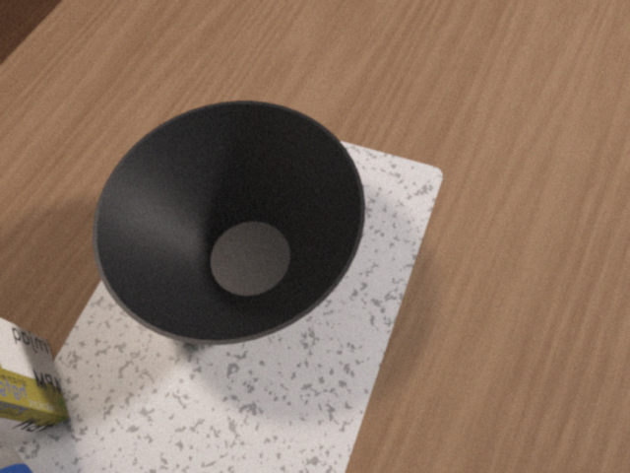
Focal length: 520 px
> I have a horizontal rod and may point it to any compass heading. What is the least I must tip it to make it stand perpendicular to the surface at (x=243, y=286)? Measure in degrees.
90°
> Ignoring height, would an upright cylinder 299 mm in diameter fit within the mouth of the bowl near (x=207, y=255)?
no
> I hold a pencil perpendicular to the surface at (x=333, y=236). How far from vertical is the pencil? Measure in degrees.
56°
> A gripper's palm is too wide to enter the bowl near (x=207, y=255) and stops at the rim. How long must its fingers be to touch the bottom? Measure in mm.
79 mm
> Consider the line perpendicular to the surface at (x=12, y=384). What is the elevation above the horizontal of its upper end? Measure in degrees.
0°
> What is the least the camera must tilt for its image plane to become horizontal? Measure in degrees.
26°
